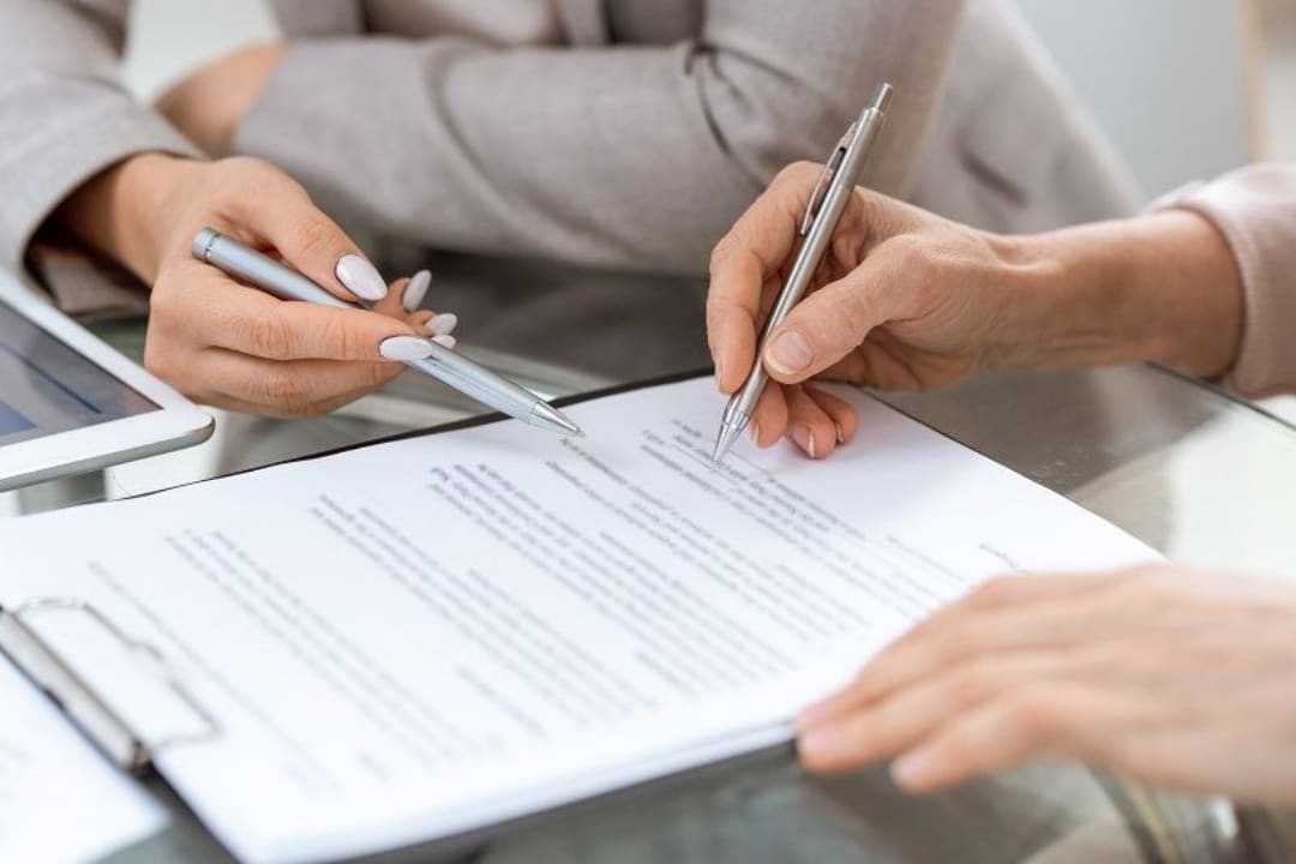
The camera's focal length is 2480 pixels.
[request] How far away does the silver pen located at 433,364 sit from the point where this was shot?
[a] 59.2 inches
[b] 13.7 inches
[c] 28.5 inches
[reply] [c]
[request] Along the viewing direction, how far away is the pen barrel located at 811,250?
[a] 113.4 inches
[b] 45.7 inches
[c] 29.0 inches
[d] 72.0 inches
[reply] [c]
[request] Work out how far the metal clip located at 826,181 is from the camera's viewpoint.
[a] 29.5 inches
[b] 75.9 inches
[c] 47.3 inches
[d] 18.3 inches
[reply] [a]
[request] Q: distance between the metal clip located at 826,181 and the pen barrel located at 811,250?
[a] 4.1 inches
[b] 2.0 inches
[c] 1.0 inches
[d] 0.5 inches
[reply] [c]
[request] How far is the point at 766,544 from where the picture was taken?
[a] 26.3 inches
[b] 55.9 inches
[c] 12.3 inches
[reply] [a]
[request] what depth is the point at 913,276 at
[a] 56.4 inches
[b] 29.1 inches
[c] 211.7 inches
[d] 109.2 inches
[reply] [b]
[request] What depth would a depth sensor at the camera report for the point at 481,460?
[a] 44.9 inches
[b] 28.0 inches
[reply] [b]
